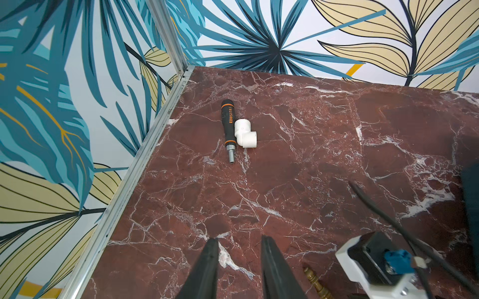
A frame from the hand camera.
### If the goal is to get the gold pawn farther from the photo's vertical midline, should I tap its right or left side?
left

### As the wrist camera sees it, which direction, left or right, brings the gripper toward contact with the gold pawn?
right

